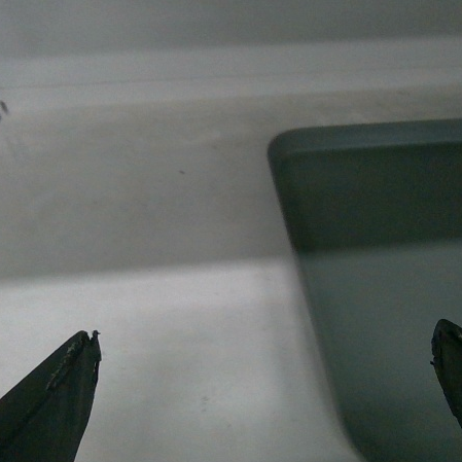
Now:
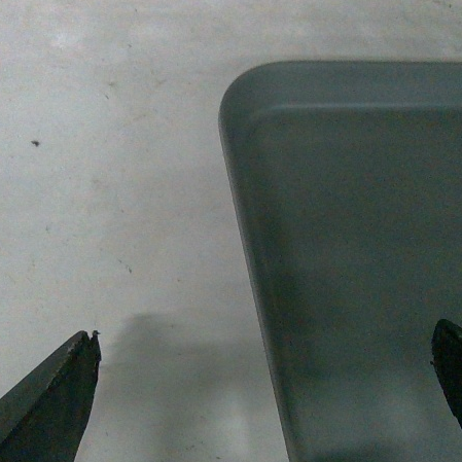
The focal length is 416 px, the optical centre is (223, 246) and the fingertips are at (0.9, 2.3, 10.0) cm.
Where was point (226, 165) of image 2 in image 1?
[273, 180]
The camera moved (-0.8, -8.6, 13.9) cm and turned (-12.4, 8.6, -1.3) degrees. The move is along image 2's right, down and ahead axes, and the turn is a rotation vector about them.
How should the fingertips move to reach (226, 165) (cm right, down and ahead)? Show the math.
Match in image 1: (273, 180)
Lens distortion: small
Without the rotation = (273, 180) rotated by (12.4, -8.6, 1.3) degrees = (214, 84)
Parallax in y = 84 - 165 = -81 px
Pixels from centre = 84 - 246 = -162 px
Depth = (focal length * move down - pixels from centre * move ahead) / parallax = (416 * (-8.6) - (-162) * 13.9) / (-81) = (-3577.6 - (-2251.8)) / (-81) = -1325.8 / (-81) = 16.4 cm
Right of the camera = (x - centre x) * depth / focal length = (226 - 223) * 16.4 / 416 = 0.1 cm
Down from the camera = (y - centre y) * depth / focal length = (165 - 246) * 16.4 / 416 = -3.2 cm
Offset = (right, down, depth) - fingertips = (0.1, -3.2, 16.4) - (0.9, 2.3, 10.0) = (-0.8, -5.5, 6.4) cm
Between the fingers? no
